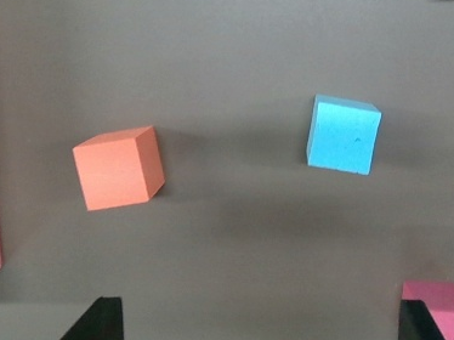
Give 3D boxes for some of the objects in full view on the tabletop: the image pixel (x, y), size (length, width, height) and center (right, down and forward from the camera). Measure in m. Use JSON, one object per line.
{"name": "orange cube", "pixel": [118, 168], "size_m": [0.066, 0.064, 0.063], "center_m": [-0.099, -0.008, 0.482]}

